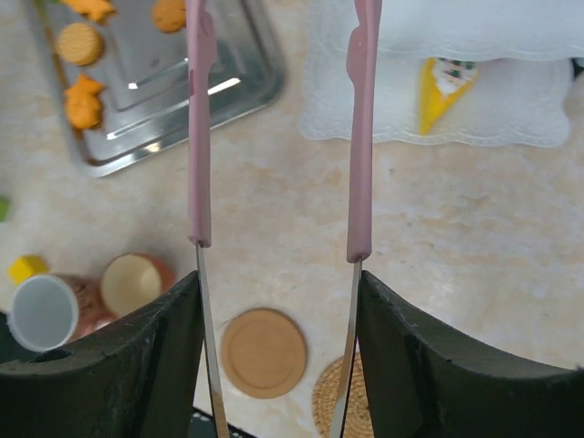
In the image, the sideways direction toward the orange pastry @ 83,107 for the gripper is left.
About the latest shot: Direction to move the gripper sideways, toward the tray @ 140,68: left.
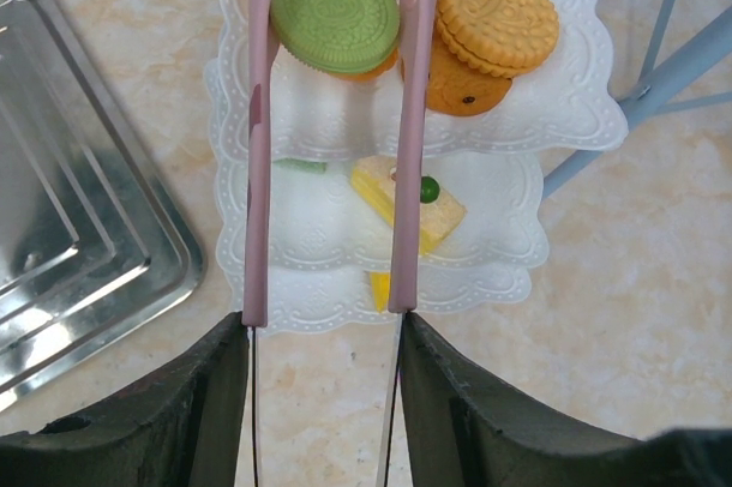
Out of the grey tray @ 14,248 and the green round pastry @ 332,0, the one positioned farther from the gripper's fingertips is the grey tray.
